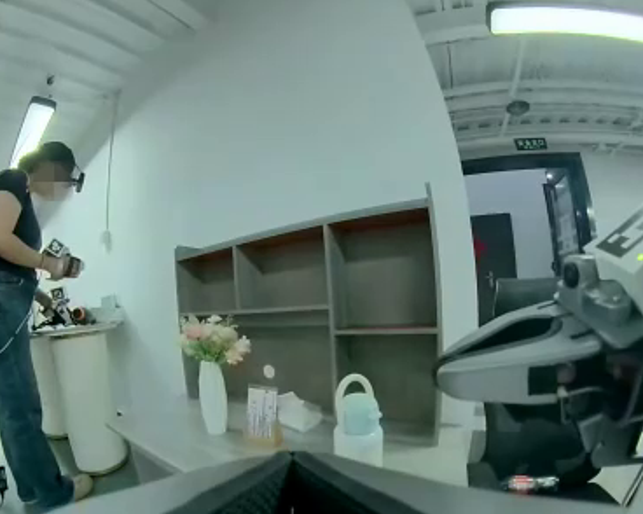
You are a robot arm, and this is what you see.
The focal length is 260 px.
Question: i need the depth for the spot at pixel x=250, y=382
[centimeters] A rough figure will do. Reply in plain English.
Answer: The spot at pixel x=250, y=382 lies at roughly 87 cm from the camera.

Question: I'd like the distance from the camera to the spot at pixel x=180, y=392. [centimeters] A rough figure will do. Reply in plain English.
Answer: The camera sees the spot at pixel x=180, y=392 at a depth of 102 cm.

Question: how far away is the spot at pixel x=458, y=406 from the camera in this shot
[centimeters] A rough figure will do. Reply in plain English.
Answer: In camera coordinates, the spot at pixel x=458, y=406 has a depth of 60 cm.

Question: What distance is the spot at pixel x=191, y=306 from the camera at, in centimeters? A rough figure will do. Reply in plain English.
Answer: From the viewpoint of this photo, the spot at pixel x=191, y=306 is 92 cm away.

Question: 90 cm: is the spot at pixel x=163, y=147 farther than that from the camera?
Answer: Yep.

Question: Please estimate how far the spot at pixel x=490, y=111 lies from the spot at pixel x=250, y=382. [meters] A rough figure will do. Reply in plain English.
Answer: The spot at pixel x=250, y=382 lies at a distance from the spot at pixel x=490, y=111 of about 3.11 m.

